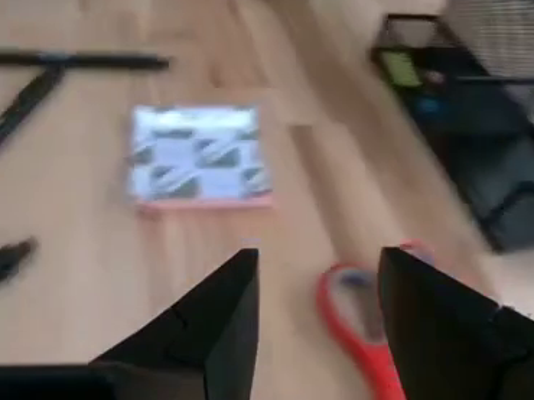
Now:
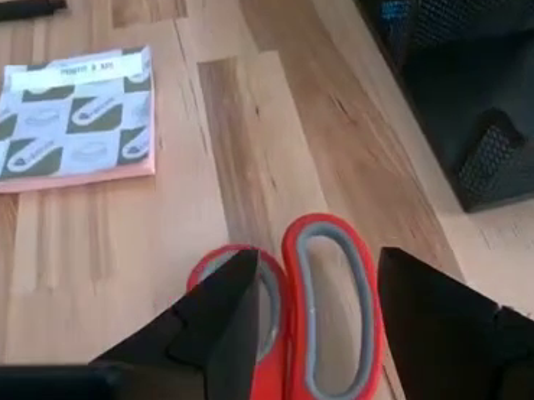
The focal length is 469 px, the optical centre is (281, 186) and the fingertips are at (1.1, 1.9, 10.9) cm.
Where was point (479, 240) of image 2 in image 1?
[508, 275]
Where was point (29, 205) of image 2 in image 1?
[173, 222]
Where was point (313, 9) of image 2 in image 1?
[365, 96]
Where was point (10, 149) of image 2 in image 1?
[155, 174]
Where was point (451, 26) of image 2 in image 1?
[467, 123]
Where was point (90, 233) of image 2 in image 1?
[227, 247]
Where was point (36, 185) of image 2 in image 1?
[183, 205]
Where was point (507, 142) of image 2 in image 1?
out of view
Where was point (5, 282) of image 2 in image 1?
[164, 280]
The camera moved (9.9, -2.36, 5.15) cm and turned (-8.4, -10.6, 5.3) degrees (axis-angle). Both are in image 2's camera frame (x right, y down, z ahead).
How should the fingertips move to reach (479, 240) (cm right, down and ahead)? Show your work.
In image 1: (508, 275)
Lens distortion: small
With the camera's turn undone = (508, 275) rotated by (8.4, 10.6, -5.3) degrees = (628, 184)
Shift in x = 628 − 479 = 149 px
Pixels from centre = 628 − 281 = 347 px
Depth = (focal length × move right − pixels from centre × move ahead) / shift = (469 × 9.9 − 347 × 5.15) / 149 = (4643.1 − 1787.05) / 149 = 2856.05 / 149 = 19.2 cm
Right of the camera = (x − centre x) × depth / focal length = (479 − 281) × 19.2 / 469 = 8.1 cm
Down from the camera = (y − centre y) × depth / focal length = (240 − 186) × 19.2 / 469 = 2.2 cm
From the fingertips = (right, down, depth) − fingertips = (8.1, 2.2, 19.2) − (1.1, 1.9, 10.9) = (7.0, 0.3, 8.3) cm
Between the fingers? no
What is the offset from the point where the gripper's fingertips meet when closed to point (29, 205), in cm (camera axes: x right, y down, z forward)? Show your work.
In image 1: (173, 222)
Lens distortion: small
With the camera's turn undone = (173, 222) rotated by (8.4, 10.6, -5.3) degrees = (262, 159)
Shift in x = 262 − 29 = 233 px
Pixels from centre = 262 − 281 = -19 px
Depth = (focal length × move right − pixels from centre × move ahead) / shift = (469 × 9.9 − (-19) × 5.15) / 233 = (4643.1 − (-97.85)) / 233 = 4740.95 / 233 = 20.3 cm
Right of the camera = (x − centre x) × depth / focal length = (29 − 281) × 20.3 / 469 = -10.9 cm
Down from the camera = (y − centre y) × depth / focal length = (205 − 186) × 20.3 / 469 = 0.8 cm
From the fingertips = (right, down, depth) − fingertips = (-10.9, 0.8, 20.3) − (1.1, 1.9, 10.9) = (-12.0, -1.1, 9.4) cm
Between the fingers? no
